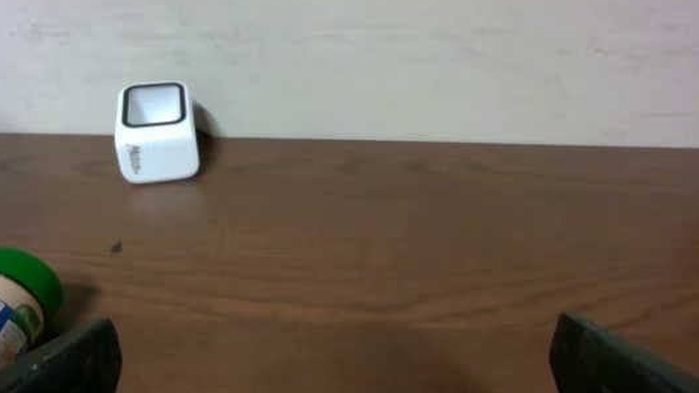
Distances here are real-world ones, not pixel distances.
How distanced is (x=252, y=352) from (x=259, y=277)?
0.08m

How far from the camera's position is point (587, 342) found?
8.5 centimetres

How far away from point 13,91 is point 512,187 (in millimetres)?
681

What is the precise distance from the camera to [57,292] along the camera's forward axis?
288mm

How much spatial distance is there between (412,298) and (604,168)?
1.188ft

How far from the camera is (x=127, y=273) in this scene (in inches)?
13.92

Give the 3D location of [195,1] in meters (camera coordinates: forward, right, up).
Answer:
(0.519, -0.190, 0.241)

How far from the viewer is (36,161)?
532mm

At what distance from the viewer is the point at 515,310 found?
1.079ft

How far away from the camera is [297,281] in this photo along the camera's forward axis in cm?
35.1

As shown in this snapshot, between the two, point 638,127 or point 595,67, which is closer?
point 595,67

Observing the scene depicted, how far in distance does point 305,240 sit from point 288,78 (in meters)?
0.26

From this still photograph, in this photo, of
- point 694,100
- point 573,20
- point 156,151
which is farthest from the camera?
point 694,100

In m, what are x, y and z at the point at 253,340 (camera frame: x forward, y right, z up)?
(0.297, -0.067, -0.101)

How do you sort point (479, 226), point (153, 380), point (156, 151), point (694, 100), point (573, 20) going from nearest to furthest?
point (153, 380), point (479, 226), point (156, 151), point (573, 20), point (694, 100)

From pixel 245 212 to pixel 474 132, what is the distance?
1.112ft

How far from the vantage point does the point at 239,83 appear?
0.57 metres

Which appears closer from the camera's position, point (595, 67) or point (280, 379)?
point (280, 379)

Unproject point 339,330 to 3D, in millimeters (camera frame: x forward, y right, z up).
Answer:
(308, -7, -97)

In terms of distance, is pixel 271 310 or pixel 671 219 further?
pixel 671 219

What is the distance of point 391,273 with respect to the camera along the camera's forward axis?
14.30 inches

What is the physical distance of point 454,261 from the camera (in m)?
0.38

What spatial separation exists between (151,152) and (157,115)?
56mm
